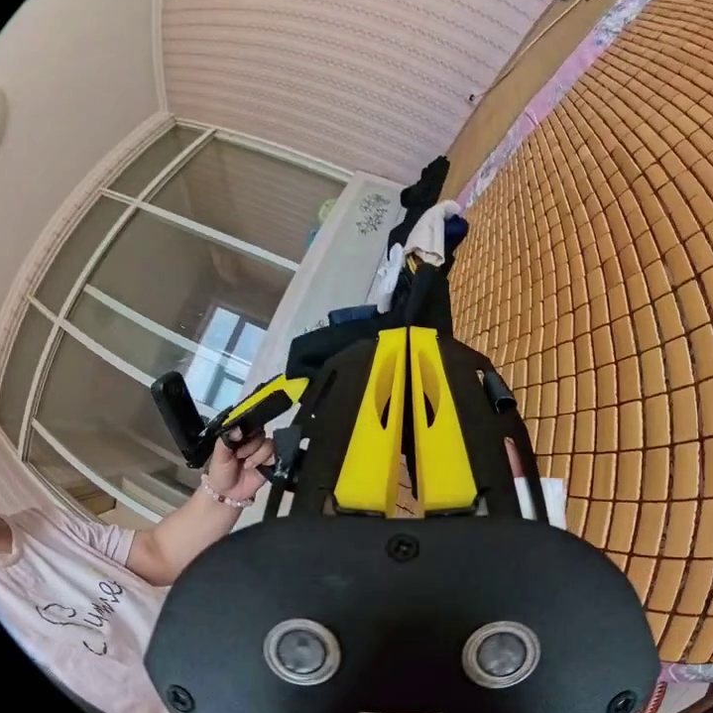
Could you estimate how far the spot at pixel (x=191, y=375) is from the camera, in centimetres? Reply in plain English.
The spot at pixel (x=191, y=375) is at a depth of 114.8 cm.

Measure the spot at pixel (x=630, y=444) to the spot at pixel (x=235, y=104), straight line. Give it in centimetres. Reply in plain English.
A string stretched from the spot at pixel (x=630, y=444) to the spot at pixel (x=235, y=104) would measure 208.2 cm.

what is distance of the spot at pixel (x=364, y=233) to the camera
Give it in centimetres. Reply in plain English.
The spot at pixel (x=364, y=233) is at a depth of 137.3 cm.

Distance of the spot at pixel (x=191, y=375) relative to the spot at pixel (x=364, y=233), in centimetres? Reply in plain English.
distance from the spot at pixel (x=364, y=233) to the spot at pixel (x=191, y=375) is roughly 109.1 cm

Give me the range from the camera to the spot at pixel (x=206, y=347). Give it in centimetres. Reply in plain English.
Looking through the camera, the spot at pixel (x=206, y=347) is about 118.7 cm away.

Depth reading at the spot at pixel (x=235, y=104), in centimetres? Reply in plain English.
The camera sees the spot at pixel (x=235, y=104) at a depth of 115.2 cm.

